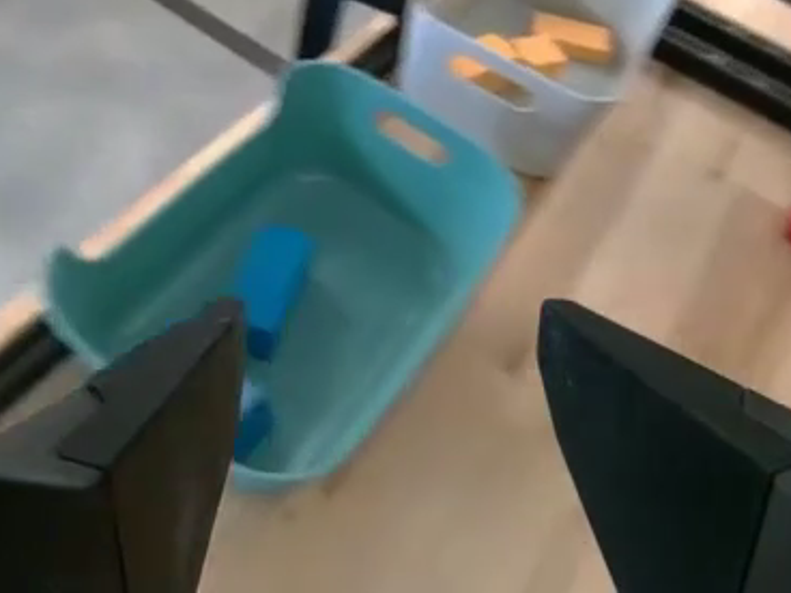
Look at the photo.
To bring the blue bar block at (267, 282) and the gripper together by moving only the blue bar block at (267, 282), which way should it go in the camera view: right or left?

Right.

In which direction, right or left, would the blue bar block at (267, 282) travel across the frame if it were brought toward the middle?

Right.

